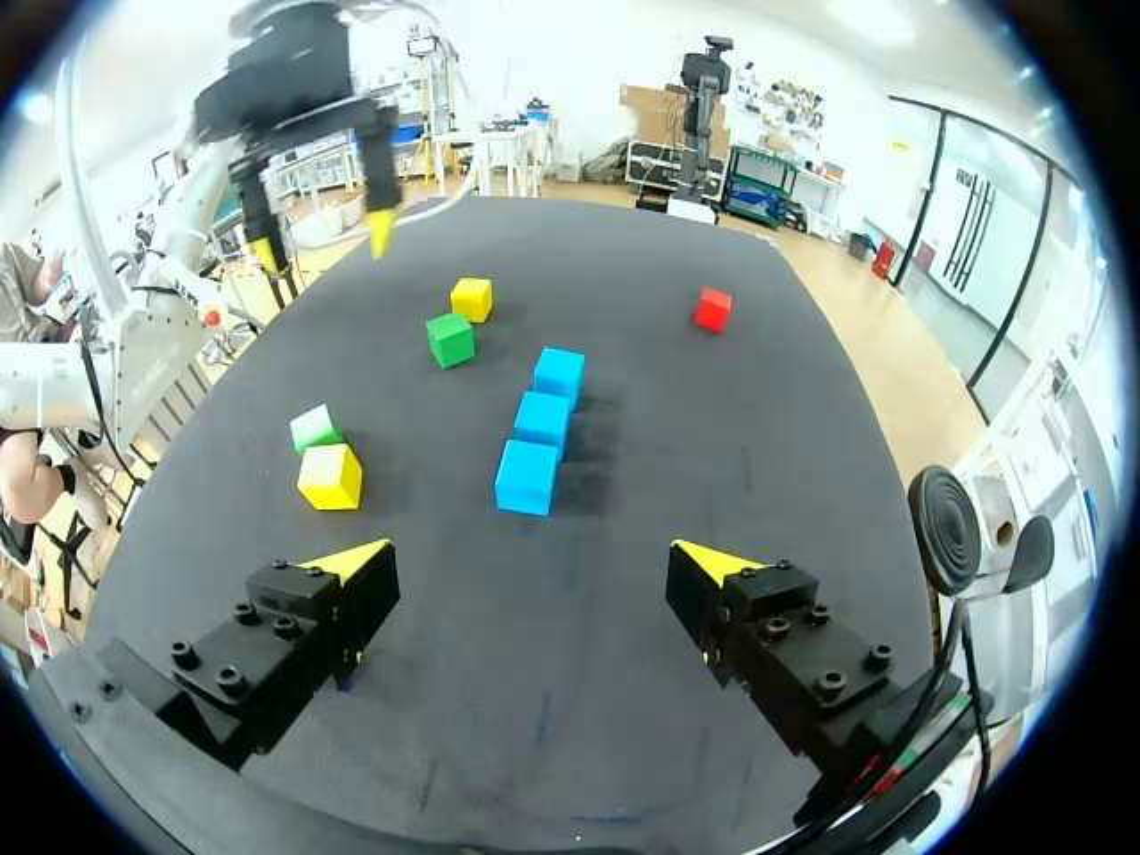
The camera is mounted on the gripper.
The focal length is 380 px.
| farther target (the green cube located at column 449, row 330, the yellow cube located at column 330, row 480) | the green cube |
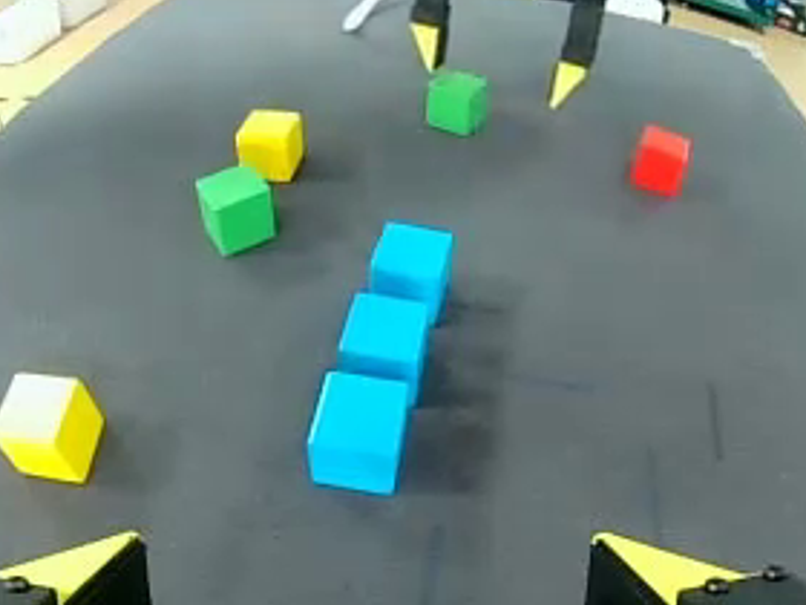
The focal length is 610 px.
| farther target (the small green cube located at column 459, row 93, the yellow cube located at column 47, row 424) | the small green cube |
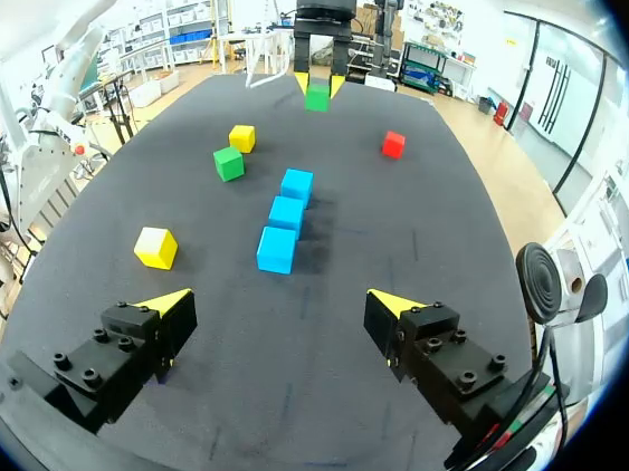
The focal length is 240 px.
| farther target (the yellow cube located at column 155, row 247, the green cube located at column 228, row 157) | the green cube |
